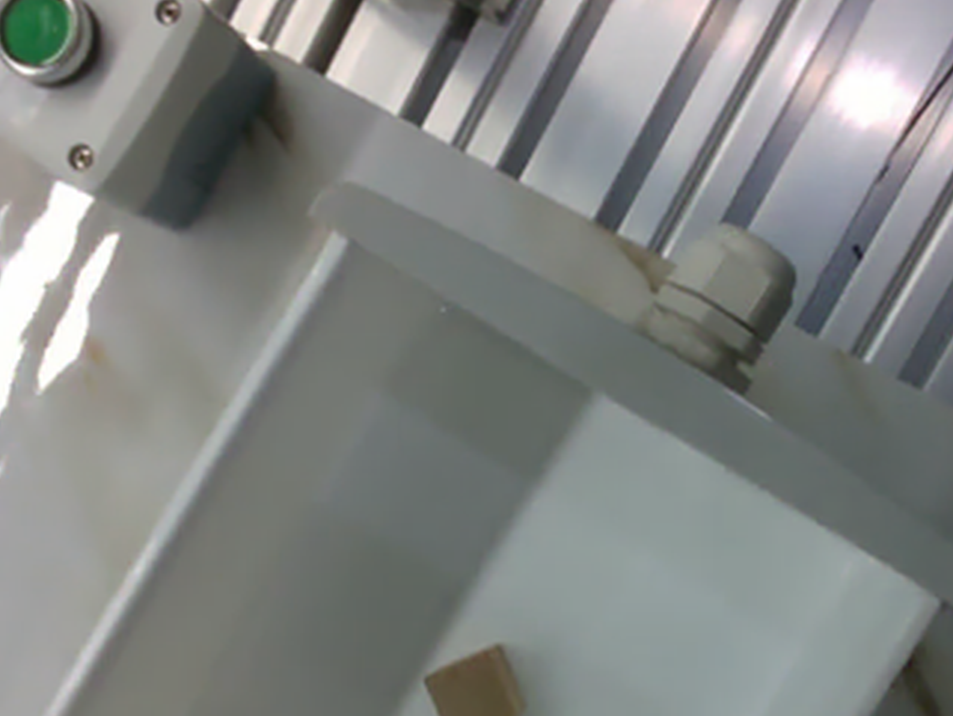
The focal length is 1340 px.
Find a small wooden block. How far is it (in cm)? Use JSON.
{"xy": [476, 687], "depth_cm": 36.2}
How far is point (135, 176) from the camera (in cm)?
42.9
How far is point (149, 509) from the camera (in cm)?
49.0
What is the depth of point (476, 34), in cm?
47.5
